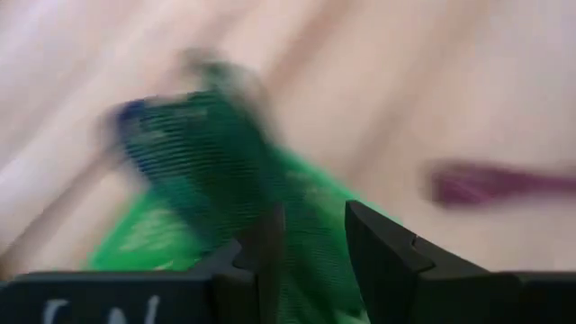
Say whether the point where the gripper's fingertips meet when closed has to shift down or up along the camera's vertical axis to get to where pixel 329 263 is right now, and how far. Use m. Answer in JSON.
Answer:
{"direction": "down", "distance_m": 0.031}

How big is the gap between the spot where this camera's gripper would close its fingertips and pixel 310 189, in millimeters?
44

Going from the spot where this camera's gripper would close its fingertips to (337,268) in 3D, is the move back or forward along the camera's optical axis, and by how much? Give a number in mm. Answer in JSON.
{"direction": "forward", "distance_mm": 39}

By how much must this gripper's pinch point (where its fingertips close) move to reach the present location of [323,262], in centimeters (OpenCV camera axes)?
(0.7, 3.1, 3.8)

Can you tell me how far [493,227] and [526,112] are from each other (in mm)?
87

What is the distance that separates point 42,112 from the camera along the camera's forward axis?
22.2 cm

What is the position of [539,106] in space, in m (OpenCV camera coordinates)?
(0.179, -0.042, 0.207)

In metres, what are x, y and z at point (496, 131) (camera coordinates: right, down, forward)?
(0.146, -0.023, 0.205)

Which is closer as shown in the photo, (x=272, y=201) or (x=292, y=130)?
(x=272, y=201)

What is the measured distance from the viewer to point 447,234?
0.638 feet

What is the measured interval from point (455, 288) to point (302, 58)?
20.1 centimetres

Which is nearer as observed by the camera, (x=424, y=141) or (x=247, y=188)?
(x=247, y=188)

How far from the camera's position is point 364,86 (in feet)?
0.702

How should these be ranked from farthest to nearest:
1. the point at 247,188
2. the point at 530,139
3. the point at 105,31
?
the point at 105,31, the point at 530,139, the point at 247,188

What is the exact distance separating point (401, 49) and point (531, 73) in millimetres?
95

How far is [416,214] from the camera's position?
0.647 ft

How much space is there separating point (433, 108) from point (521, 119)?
0.205ft

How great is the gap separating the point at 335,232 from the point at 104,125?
18.8cm

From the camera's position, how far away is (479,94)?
21.0cm

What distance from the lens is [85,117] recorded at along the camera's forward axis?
22.0cm

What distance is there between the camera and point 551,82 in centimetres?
20.9

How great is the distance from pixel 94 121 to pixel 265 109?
0.131m

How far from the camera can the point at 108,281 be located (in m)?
0.034

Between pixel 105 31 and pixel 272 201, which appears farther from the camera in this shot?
pixel 105 31

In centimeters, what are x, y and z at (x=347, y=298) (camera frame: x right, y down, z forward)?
(2.9, 6.8, 14.8)

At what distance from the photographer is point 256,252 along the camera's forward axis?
0.067 metres

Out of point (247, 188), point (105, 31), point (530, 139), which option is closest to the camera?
point (247, 188)
